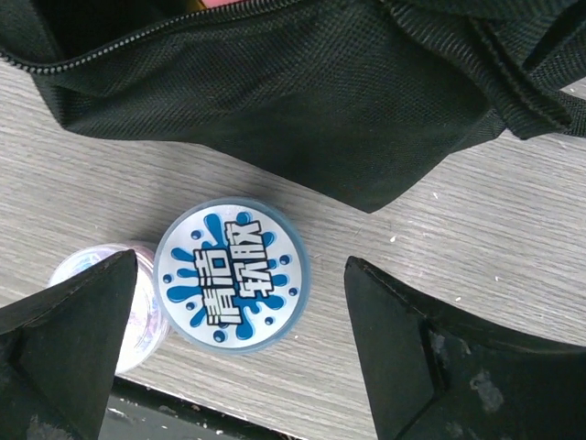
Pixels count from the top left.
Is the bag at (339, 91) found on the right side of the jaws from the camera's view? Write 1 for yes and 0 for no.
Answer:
1
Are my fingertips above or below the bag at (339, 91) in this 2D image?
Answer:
below
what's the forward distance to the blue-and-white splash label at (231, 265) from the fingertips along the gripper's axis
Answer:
0.6 centimetres
